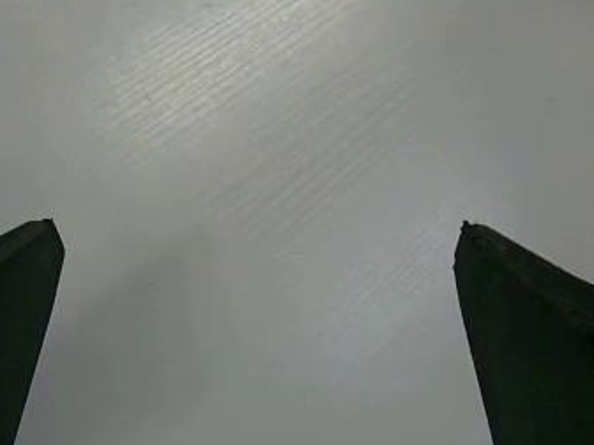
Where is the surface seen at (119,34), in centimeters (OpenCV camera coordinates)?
(-8.5, -9.0, 32.0)

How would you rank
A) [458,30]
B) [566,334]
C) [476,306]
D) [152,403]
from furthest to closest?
[458,30]
[152,403]
[476,306]
[566,334]

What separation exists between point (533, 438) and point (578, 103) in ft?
1.125

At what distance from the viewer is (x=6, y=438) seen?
0.415 feet

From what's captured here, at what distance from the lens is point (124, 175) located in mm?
327

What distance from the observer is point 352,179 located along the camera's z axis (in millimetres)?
365

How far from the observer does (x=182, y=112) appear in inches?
13.13

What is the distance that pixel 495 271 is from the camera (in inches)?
4.91

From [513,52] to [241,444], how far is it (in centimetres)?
26.0

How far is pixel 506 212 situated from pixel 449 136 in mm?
56

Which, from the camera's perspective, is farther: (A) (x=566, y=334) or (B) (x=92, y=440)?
(B) (x=92, y=440)

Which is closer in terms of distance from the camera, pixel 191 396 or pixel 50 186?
pixel 50 186

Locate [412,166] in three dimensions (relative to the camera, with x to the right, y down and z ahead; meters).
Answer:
(0.063, -0.031, 0.376)

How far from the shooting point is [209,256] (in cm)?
34.4

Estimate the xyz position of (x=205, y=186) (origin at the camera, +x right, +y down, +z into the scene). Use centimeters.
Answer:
(-4.5, -1.8, 34.0)

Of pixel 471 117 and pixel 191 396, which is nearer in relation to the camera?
pixel 191 396

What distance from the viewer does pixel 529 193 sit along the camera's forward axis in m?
0.402

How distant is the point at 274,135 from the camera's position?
1.147 ft

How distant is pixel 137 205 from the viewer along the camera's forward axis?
330 mm

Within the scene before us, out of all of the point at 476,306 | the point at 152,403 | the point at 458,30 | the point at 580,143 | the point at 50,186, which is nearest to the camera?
the point at 476,306

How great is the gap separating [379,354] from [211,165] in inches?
5.34

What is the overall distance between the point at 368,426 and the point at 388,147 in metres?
0.148

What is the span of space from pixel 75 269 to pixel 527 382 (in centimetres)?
25.4
